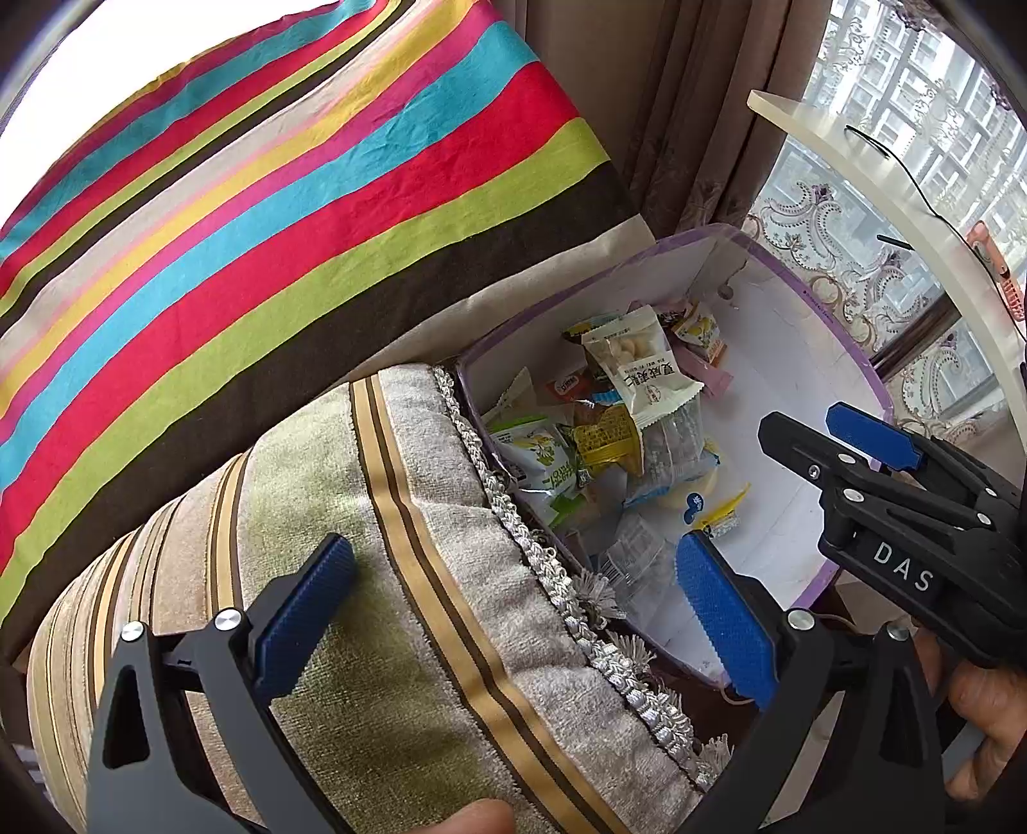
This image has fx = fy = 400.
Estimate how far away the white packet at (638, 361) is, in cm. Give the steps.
Actual size ≈ 7.7 cm
Opposite edges: (611, 318), (672, 413)
Apparent size = √((672 − 611)² + (413 − 318)²) = 113 px
Depth = focal length × actual size ÷ apparent size = 400 × 7.7 ÷ 113 = 27.3 cm
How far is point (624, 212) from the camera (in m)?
0.234
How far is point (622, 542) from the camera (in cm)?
25.8
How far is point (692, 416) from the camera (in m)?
0.254
